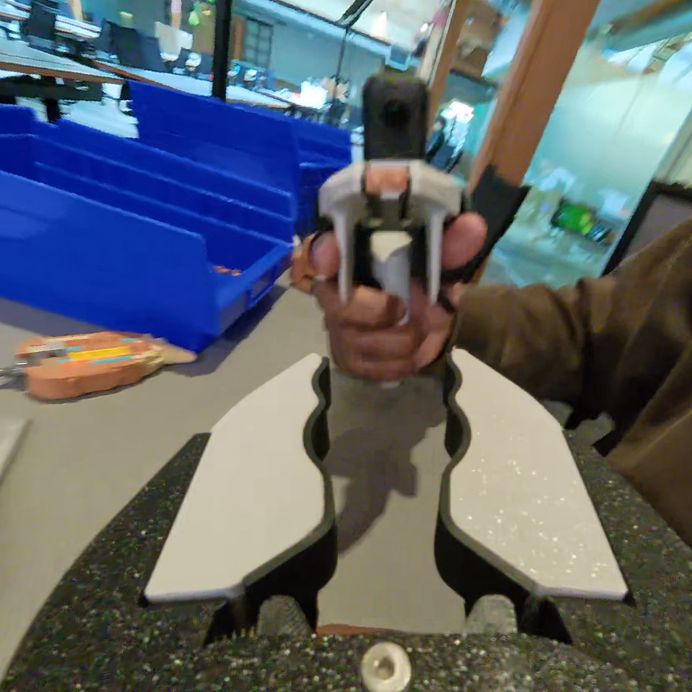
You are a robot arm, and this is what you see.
Where along the depth axis is pixel x=478, y=189, counting from the camera?
Options: 2.67 meters | 1.25 meters | 5.72 meters | 0.58 meters
1.25 meters
Find the depth of the partly built orange-brown lego model at x=83, y=363.
Options: 0.56 meters | 0.40 meters | 0.79 meters | 0.29 meters
0.29 meters
How far does the camera sit from the grey table at x=110, y=454?
Options: 0.40 meters | 0.25 meters | 0.65 meters
0.25 meters
Between pixel x=409, y=382 and pixel x=329, y=253, which is nearer the lens?
Options: pixel x=329, y=253 | pixel x=409, y=382
pixel x=329, y=253
I'd like the distance from the camera to pixel x=293, y=500.
Options: 0.04 meters | 0.02 meters | 0.08 meters
0.08 meters
Tell me the distance between the camera and pixel x=422, y=229.
Options: 0.52 meters | 0.05 meters | 0.11 meters | 0.24 meters
0.24 meters
how far away is pixel x=420, y=579 from the camera in this shot
Options: 0.13 meters | 0.21 meters
0.21 meters
